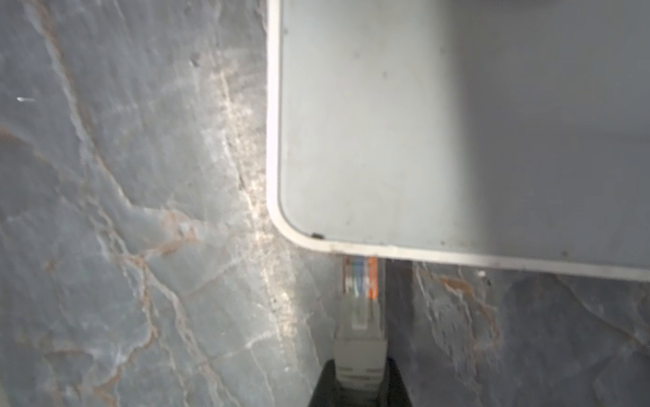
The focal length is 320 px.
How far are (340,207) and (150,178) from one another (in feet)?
0.195

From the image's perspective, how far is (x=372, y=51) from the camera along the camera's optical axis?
7.0cm

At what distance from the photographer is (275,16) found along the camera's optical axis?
0.236 ft

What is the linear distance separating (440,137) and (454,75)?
0.043 feet

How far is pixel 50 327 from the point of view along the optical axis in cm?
11.5

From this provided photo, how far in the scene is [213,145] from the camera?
0.092m

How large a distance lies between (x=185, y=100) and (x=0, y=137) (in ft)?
0.193

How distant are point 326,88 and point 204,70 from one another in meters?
0.037

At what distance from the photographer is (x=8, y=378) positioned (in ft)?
0.402

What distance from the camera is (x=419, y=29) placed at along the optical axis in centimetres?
6.8

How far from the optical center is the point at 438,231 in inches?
2.84

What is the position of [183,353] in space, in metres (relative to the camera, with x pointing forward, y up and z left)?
(0.108, -0.045, 0.045)

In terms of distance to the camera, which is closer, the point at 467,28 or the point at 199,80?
the point at 467,28

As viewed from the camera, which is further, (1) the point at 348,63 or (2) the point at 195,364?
(2) the point at 195,364

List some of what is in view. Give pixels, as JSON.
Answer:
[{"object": "grey plug", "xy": [358, 316]}]

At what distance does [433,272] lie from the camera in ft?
0.289

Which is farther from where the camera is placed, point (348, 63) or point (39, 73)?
point (39, 73)

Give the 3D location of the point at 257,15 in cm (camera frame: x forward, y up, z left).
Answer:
(8.3, 4.5, 1.7)
